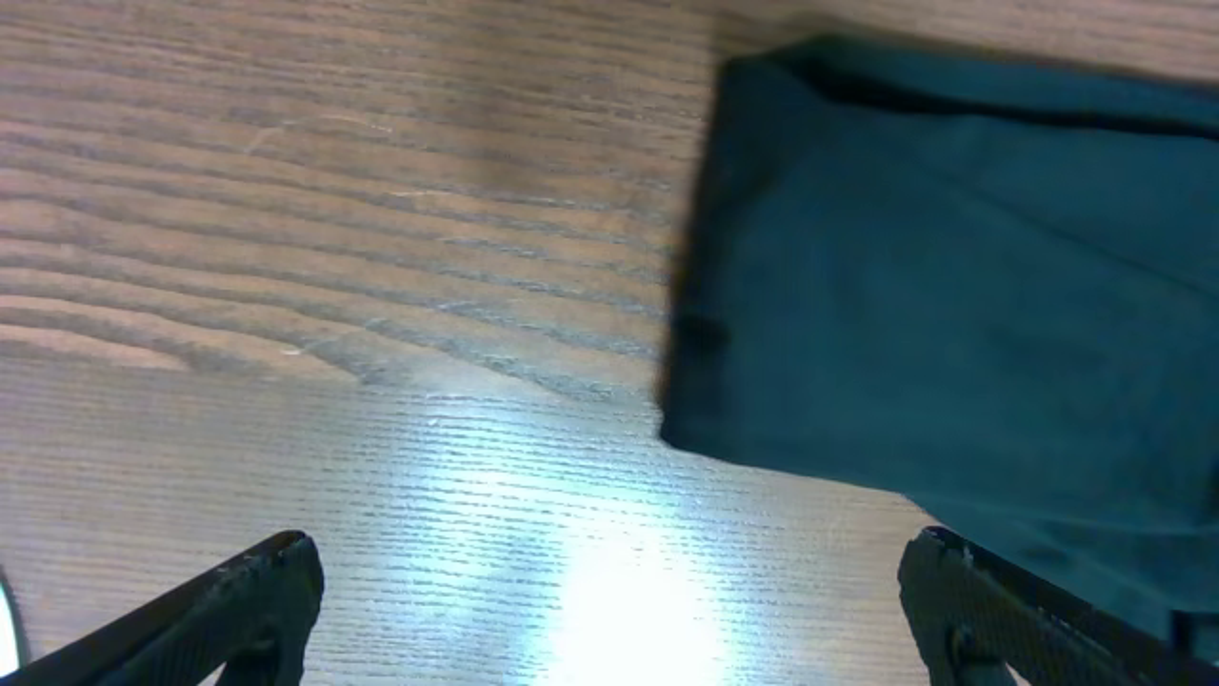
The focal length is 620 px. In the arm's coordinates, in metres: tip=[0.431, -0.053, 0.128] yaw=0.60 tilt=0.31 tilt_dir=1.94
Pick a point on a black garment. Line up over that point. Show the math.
Black garment: pixel (945, 311)
Going straight down, the gripper lands at: (585, 377)
Gap right in the picture ≈ 0.137 m
Gap up in the picture ≈ 0.025 m
Picture right, in the arm's axes = (cos(yaw), sin(yaw)) = (cos(0.60), sin(0.60)) = (0.825, 0.565)
Picture up, in the arm's axes = (-sin(yaw), cos(yaw)) = (-0.565, 0.825)
Move = gap right × picture right + gap up × picture up = 0.137 × (0.825, 0.565) + 0.025 × (-0.565, 0.825) = (0.099, 0.098) m
Target = tip + move = (0.431, -0.053) + (0.099, 0.098) = (0.530, 0.045) m
Distance to move = √(0.099² + 0.098²) = 0.139 m
Already lined up (within 0.02 m)? 0.139 ≥ 0.02, so no
